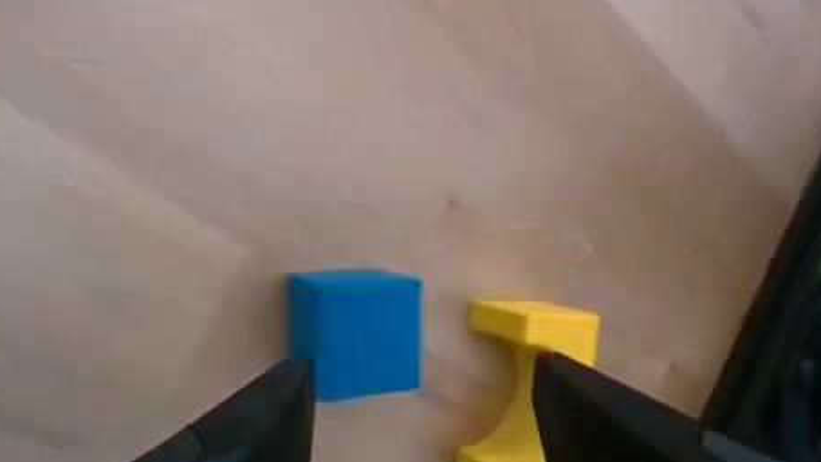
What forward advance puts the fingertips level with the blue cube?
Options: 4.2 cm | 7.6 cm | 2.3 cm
4.2 cm

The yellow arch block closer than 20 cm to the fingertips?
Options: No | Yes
Yes

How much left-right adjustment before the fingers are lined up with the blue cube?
1.7 cm to the left

